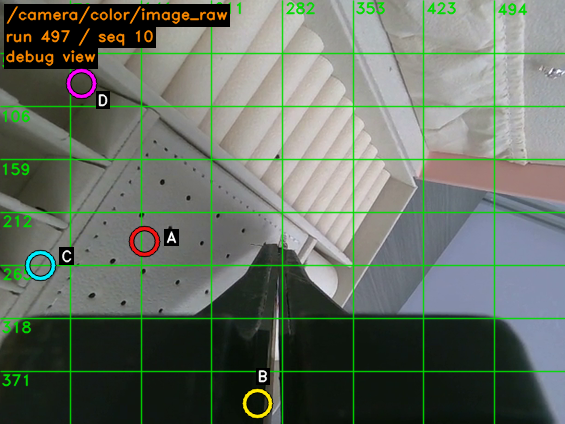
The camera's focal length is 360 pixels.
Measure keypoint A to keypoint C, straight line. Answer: They're about 2.8 cm apart.
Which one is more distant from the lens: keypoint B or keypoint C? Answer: The more distant is keypoint C.
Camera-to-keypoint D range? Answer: Approximately 11.4 cm.
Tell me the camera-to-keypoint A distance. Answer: 11.4 cm, roughly.
